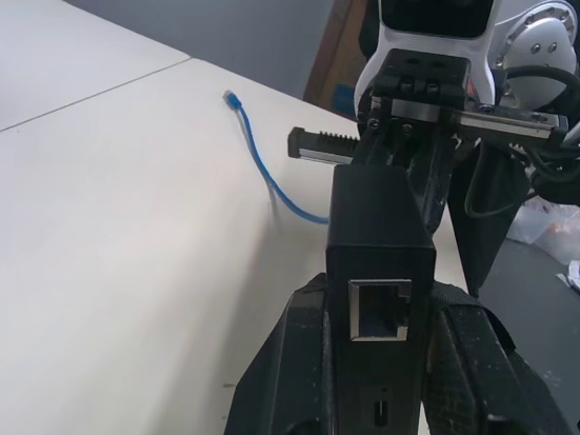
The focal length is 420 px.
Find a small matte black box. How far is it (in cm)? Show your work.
Position in the image: (379, 317)
Edges: (327, 310), (427, 310)
Span in the image = 427 - 327 = 100 px
True span ≈ 1.9 cm
Depth = focal length · true span / span in the image = 420 · 1.9 / 100 = 8.0 cm
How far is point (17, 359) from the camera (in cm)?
17.5
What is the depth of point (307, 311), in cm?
7.8
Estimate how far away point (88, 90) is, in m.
0.394
